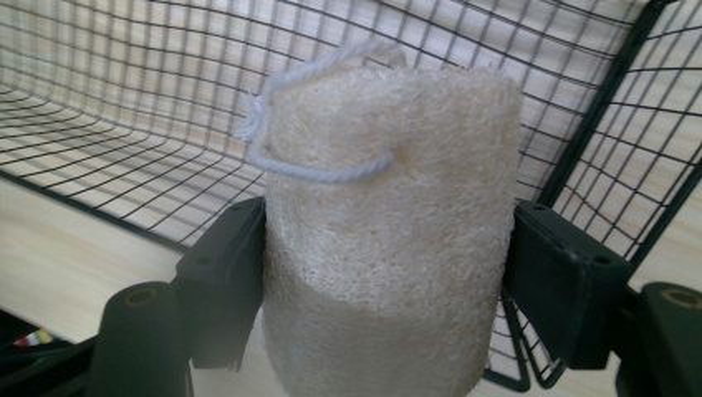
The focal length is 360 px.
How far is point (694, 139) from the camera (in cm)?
15.9
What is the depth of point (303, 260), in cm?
7.7
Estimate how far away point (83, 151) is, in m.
0.245
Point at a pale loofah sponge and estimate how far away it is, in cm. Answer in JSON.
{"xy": [386, 253], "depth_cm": 7.3}
